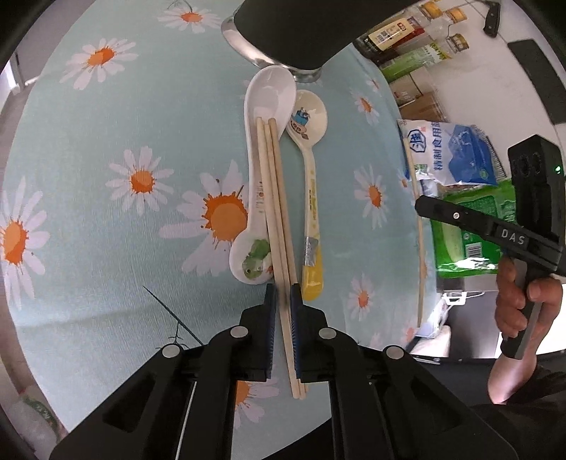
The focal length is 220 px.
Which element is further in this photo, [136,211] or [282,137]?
[282,137]

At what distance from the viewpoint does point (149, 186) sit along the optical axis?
0.097m

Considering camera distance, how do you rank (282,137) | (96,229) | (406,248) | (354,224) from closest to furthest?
(96,229), (282,137), (354,224), (406,248)

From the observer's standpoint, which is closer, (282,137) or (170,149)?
(170,149)

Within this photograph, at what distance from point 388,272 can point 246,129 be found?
19.0cm

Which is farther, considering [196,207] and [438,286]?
[438,286]

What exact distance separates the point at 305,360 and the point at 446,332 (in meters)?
2.114

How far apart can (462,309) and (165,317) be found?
221.3cm

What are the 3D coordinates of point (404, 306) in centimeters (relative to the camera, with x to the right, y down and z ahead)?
(14.6, 8.5, 22.7)

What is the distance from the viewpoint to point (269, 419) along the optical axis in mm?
115

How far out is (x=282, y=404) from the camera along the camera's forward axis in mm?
123

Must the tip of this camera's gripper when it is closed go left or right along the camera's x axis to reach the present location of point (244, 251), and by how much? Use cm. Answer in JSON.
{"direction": "left", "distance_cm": 2.2}

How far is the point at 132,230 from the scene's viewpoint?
0.090 meters

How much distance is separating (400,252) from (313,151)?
15.4cm

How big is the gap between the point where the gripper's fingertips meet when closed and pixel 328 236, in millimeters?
58

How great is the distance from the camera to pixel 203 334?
0.104 meters

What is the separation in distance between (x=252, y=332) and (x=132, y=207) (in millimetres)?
84

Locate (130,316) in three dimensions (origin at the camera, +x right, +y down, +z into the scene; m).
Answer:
(-0.076, 0.039, 0.083)

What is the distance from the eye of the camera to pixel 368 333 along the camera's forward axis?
18.2cm

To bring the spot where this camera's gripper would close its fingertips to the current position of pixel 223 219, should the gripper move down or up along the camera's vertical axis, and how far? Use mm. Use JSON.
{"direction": "up", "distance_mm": 44}

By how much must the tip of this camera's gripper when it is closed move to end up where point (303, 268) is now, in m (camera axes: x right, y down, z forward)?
(0.013, -0.015, 0.008)

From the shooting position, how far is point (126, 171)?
0.089 metres

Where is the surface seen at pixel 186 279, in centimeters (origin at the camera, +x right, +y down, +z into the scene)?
(-5.0, 2.2, 10.4)

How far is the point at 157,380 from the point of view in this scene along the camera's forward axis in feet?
0.161

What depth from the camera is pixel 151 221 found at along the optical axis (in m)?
0.096

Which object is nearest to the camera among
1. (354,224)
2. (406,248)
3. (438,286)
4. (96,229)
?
(96,229)

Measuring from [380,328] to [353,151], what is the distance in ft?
0.592
